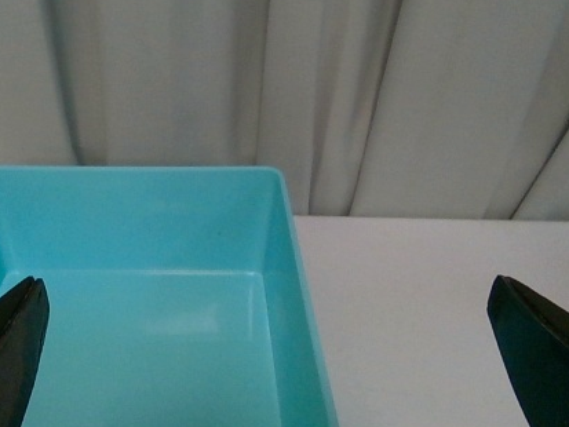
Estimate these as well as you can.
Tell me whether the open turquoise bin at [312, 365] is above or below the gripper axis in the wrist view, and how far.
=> 145 millimeters down
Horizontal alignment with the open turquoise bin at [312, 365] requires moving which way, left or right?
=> right
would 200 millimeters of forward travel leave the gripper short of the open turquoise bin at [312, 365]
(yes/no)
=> no
